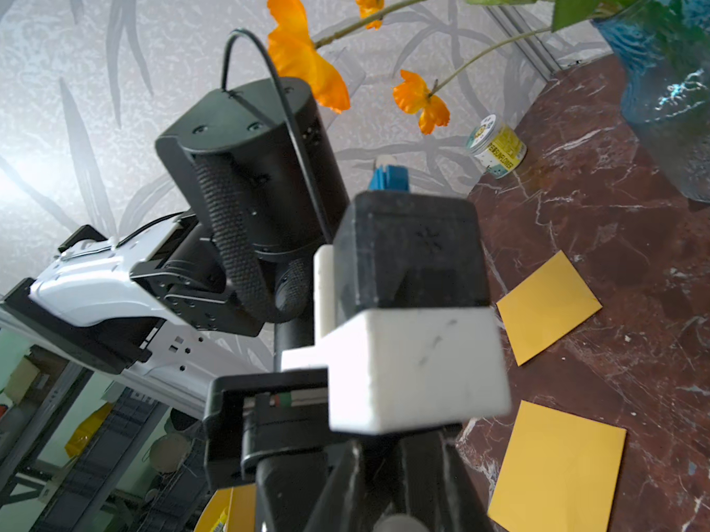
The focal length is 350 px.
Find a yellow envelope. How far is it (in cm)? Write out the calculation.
Position in the image: (553, 495)
Edge pixels: (500, 472), (611, 503)
Span in the image = √((611 − 500)² + (503 − 472)²) = 115 px
True span ≈ 10.4 cm
Distance = focal length × true span ÷ span in the image = 350 × 10.4 ÷ 115 = 31.7 cm
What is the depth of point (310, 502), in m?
0.107
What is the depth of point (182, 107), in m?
0.668
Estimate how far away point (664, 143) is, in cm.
31.3
